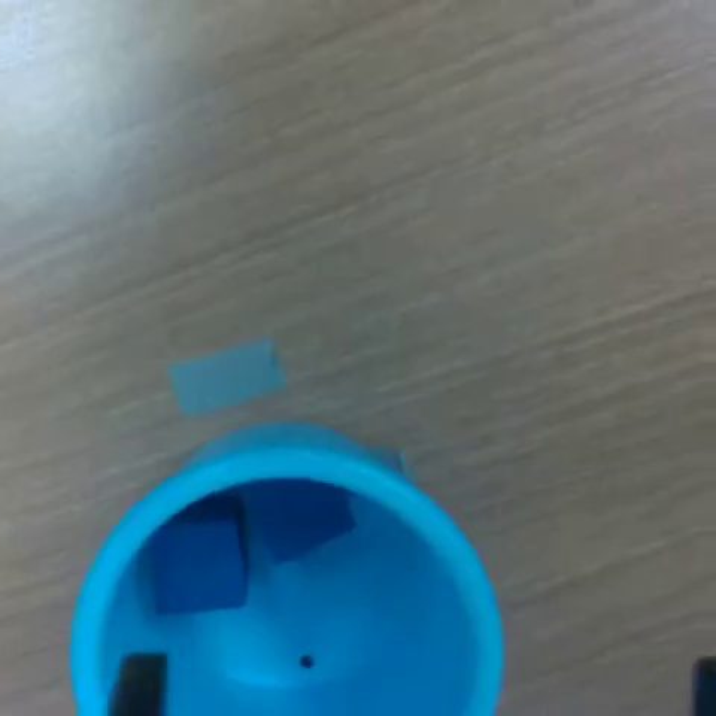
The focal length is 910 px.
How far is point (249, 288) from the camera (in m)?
0.274
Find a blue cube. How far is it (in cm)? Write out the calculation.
Pixel: (197, 551)
Opposite edges: (150, 558), (245, 550)
Size in pixels = √((245 - 150)² + (558 - 550)²) = 95 px
Physical size ≈ 2.7 cm
Distance from the camera = focal length × physical size / size in pixels = 910 × 2.7 / 95 = 25.9 cm
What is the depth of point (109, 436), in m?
0.282
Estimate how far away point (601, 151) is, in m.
0.264
